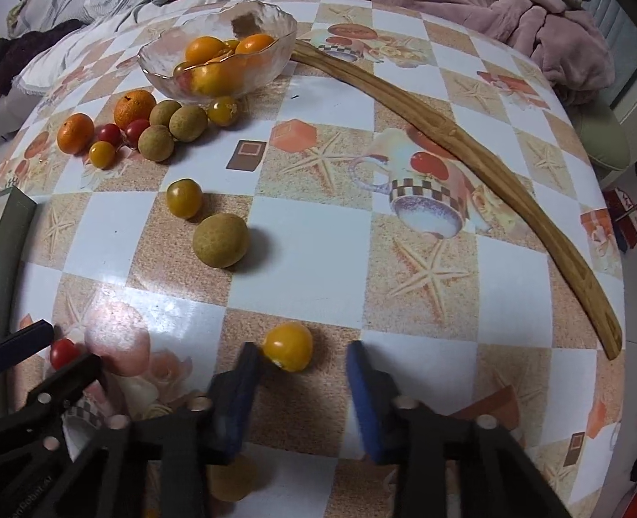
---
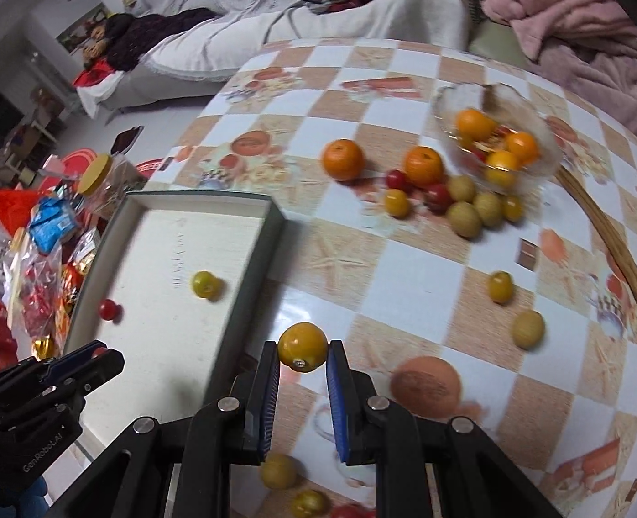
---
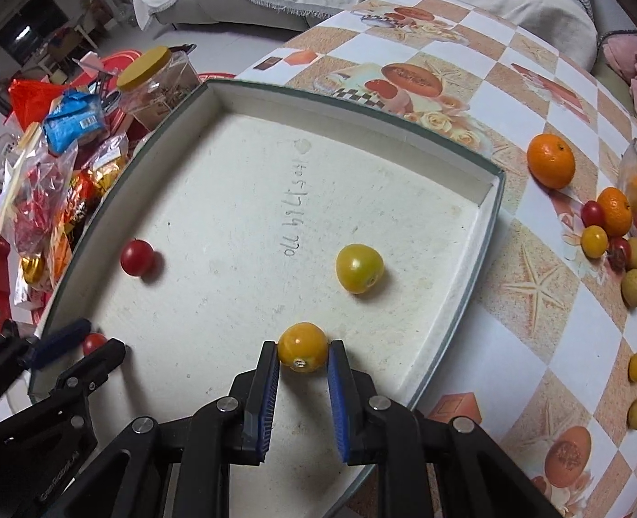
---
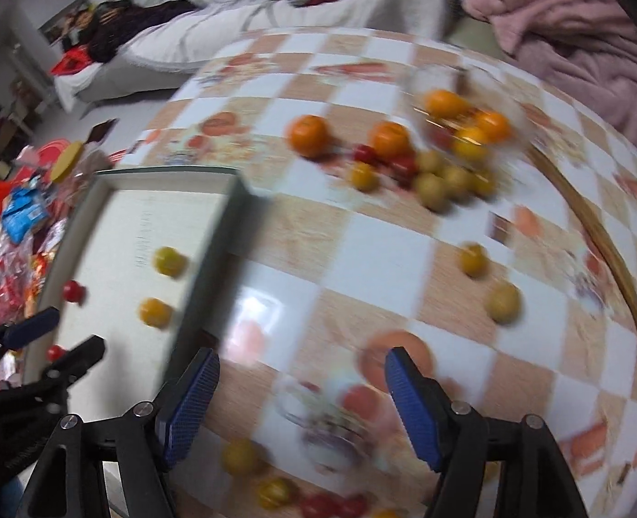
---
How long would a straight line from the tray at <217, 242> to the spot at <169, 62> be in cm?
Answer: roughly 125.5 cm
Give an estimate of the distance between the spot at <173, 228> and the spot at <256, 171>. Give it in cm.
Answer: roughly 9.1 cm
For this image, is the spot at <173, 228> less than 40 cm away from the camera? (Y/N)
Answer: Y
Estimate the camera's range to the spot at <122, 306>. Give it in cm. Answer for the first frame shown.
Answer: roughly 12.9 cm
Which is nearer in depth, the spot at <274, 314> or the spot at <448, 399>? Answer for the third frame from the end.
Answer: the spot at <448, 399>
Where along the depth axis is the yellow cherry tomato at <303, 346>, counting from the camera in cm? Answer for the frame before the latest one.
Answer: roughly 11.2 cm
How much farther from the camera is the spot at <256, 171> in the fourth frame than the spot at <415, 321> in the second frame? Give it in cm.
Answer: 5.7 cm
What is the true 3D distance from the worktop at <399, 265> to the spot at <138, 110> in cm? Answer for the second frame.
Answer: roughly 254.9 cm
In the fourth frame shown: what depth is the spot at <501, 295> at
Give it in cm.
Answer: roughly 15.3 cm
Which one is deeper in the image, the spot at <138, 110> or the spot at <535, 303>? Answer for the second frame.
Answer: the spot at <138, 110>
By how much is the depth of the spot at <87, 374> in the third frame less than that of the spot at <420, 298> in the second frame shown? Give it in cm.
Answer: 8.9 cm
